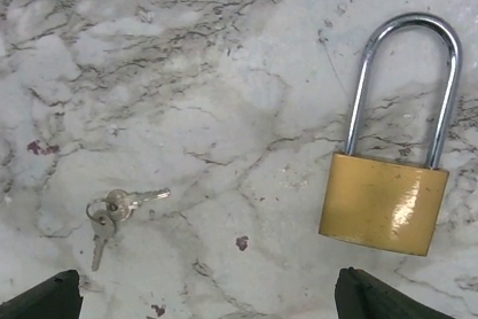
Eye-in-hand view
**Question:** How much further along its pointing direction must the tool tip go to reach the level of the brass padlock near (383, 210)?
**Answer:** 7.0 cm

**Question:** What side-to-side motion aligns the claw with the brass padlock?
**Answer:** right by 8.5 cm

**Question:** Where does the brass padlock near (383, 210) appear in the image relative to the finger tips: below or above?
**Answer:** above

